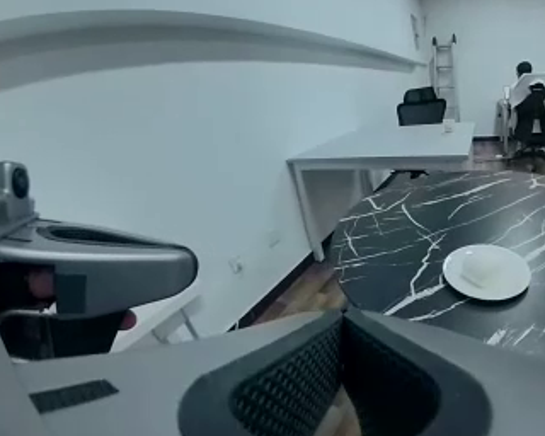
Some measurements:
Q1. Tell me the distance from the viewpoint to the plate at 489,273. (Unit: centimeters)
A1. about 33.6 centimeters

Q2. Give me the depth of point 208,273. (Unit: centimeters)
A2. about 123.5 centimeters

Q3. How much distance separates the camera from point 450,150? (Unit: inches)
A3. about 36.9 inches

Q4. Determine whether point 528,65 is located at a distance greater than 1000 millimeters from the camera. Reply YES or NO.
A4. YES

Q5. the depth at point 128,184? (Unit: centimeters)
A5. about 94.9 centimeters

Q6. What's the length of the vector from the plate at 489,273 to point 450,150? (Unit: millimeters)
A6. about 841 millimeters

